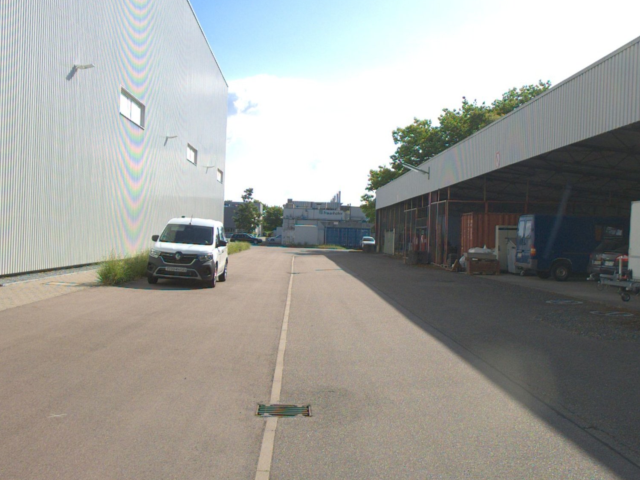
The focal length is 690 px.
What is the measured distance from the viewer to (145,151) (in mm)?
31102

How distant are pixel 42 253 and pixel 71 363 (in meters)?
12.3

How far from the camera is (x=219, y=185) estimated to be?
60.4 metres

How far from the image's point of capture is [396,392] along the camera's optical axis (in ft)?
22.9

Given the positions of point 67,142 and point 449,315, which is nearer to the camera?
point 449,315

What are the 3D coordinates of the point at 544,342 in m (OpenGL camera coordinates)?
(3.26, -1.41, -10.01)

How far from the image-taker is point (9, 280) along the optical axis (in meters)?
16.5

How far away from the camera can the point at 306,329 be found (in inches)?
458

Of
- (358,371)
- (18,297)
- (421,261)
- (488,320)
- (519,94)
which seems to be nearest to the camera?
(358,371)

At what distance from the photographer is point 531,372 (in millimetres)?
7761

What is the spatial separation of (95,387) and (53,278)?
41.3 ft

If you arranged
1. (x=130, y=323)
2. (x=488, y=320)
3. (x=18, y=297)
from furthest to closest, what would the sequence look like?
(x=18, y=297), (x=488, y=320), (x=130, y=323)

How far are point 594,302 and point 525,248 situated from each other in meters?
9.38

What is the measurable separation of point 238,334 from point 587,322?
6.22 metres

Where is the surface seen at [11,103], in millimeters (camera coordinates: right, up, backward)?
(-7432, 3139, -16569)

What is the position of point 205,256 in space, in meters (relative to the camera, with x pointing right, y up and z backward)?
(-3.04, -0.43, -18.31)

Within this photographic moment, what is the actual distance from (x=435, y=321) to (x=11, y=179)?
1081cm

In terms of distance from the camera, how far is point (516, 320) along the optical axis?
12.7 m

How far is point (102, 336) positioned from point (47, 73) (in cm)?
1156

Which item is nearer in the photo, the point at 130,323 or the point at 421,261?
the point at 130,323

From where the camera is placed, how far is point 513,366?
26.8ft

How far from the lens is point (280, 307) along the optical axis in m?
14.9

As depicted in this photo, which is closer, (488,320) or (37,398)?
(37,398)
